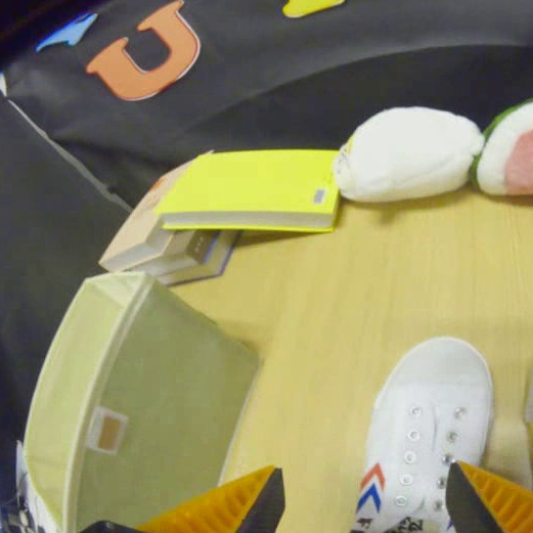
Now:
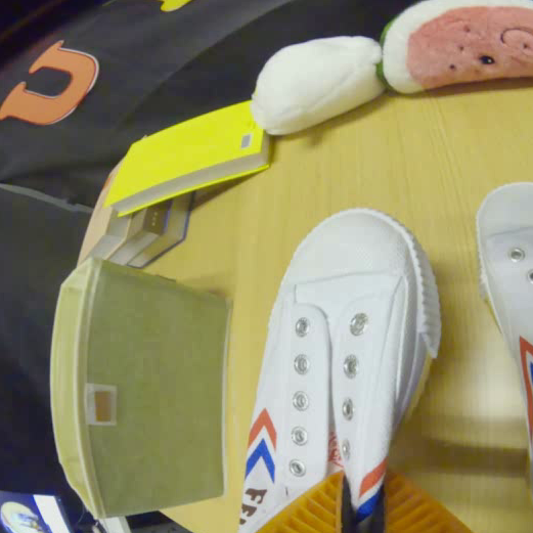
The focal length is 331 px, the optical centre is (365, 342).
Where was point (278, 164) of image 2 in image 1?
[343, 230]
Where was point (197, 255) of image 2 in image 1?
[234, 298]
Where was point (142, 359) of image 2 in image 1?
[163, 397]
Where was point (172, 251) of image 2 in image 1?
[203, 282]
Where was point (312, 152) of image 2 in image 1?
[382, 230]
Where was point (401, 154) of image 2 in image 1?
[471, 259]
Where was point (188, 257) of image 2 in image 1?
[223, 296]
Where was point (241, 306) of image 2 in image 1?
[274, 367]
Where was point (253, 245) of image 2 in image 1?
[300, 307]
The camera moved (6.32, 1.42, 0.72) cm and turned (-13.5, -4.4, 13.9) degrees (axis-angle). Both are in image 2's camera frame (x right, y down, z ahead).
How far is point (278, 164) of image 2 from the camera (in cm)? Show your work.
Same point in image 1: (343, 230)
Lens distortion: too large to triangulate
Depth ≈ 35.3 cm
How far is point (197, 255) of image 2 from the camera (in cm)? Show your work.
Same point in image 1: (234, 298)
Lens distortion: too large to triangulate
Depth ≈ 40.1 cm
